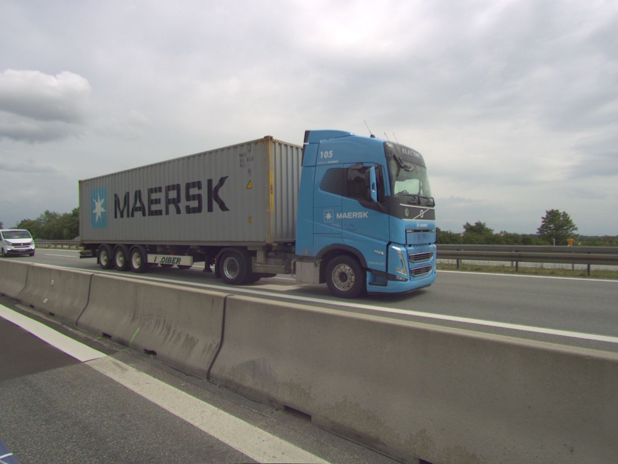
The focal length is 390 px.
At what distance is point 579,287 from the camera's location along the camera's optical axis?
34.2ft

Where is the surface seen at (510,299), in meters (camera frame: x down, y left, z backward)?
(1.43, -4.38, -8.83)

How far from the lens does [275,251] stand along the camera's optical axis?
10.4m

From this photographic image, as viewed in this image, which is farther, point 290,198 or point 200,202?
point 200,202

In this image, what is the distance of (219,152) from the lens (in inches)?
445

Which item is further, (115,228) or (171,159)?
(115,228)

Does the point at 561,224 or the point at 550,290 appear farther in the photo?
the point at 561,224

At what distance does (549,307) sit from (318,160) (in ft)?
18.3

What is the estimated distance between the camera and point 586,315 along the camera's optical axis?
23.5 feet

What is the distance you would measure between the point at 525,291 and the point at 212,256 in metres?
8.36

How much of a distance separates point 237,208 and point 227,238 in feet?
3.18

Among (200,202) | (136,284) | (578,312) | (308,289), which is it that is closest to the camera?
(578,312)

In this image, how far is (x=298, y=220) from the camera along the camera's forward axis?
375 inches

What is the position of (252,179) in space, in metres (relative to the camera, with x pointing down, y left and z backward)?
(-1.64, 1.85, -12.27)

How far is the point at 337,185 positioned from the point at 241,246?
11.0 ft

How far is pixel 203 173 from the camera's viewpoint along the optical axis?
11740mm

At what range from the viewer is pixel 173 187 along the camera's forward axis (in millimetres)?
12726

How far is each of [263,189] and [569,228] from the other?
7805cm

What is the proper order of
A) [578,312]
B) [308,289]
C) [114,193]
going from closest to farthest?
[578,312], [308,289], [114,193]

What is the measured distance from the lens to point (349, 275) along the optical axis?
9.70 m

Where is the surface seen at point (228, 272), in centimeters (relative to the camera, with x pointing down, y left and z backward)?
(114, 236, -1104)

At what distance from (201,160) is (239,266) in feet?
11.6

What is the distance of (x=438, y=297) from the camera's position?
8.79 metres
